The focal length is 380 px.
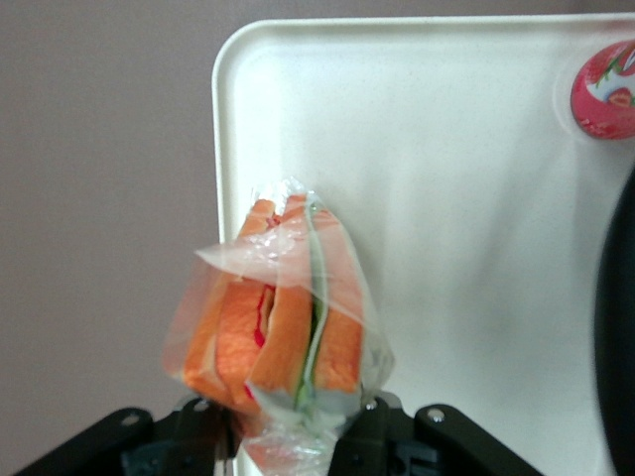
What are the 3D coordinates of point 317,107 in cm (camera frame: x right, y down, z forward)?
(-0.3, -7.8, 22.6)

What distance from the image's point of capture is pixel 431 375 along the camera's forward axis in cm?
25.7

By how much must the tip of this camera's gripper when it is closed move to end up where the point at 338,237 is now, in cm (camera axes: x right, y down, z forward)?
(1.7, -5.4, 0.5)

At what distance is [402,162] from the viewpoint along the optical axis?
0.23 meters

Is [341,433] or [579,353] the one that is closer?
[341,433]

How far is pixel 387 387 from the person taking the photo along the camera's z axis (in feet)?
0.86

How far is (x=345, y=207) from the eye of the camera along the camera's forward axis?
0.24 meters

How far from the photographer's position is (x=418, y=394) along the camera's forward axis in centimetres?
26.1

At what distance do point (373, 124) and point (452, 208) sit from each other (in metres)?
0.07

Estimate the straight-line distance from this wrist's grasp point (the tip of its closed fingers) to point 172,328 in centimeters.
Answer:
14.4

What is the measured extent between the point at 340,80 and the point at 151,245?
0.534 ft

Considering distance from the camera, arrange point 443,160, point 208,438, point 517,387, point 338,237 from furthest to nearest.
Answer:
1. point 517,387
2. point 443,160
3. point 338,237
4. point 208,438

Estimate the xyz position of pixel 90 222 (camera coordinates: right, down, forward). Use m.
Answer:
(-0.157, -0.011, 0.257)

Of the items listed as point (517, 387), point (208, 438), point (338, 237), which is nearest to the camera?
point (208, 438)

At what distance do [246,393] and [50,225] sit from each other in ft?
0.76

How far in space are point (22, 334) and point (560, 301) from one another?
376 mm

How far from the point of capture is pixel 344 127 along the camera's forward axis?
0.23 m

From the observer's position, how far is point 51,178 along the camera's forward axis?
9.94 inches

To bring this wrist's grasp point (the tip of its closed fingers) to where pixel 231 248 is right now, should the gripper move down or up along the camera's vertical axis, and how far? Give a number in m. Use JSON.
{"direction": "up", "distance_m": 0.050}

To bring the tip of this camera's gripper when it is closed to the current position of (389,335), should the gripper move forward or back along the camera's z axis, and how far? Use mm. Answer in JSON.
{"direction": "forward", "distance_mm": 99}

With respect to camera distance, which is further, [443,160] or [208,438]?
[443,160]

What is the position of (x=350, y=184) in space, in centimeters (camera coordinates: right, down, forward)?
(1.8, -3.3, 23.4)

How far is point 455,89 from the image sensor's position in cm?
21.8

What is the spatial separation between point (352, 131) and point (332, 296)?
133mm

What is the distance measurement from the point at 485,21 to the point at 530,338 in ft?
0.64

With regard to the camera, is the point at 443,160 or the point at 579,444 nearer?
the point at 443,160

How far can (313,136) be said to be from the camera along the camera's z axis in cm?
23.0
